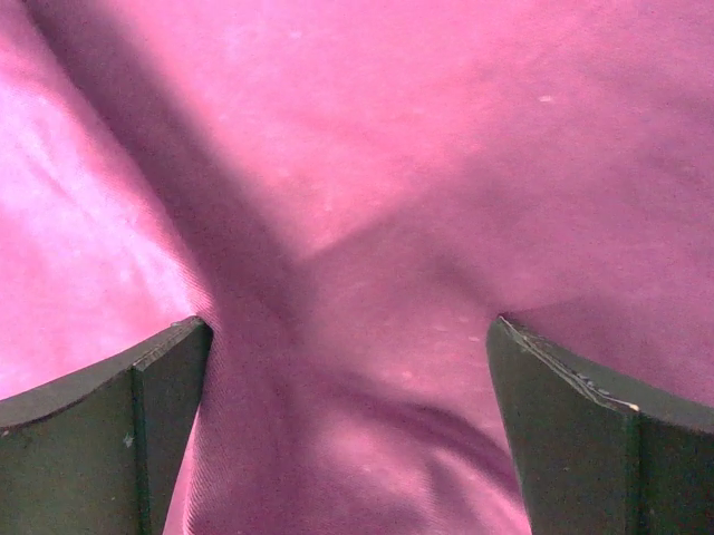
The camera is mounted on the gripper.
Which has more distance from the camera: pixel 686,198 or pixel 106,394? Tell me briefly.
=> Of pixel 106,394 and pixel 686,198, the more remote from the camera is pixel 686,198.
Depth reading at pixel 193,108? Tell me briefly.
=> The depth of pixel 193,108 is 149 mm.
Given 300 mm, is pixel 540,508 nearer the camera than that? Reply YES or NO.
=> YES
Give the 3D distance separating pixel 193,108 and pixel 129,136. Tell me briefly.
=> Straight-line distance, pixel 193,108 to pixel 129,136: 24 mm.
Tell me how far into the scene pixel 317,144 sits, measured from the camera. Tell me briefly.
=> Along the camera's viewing axis, pixel 317,144 is 144 mm out.
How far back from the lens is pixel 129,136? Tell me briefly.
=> Pixel 129,136 is at a depth of 154 mm.
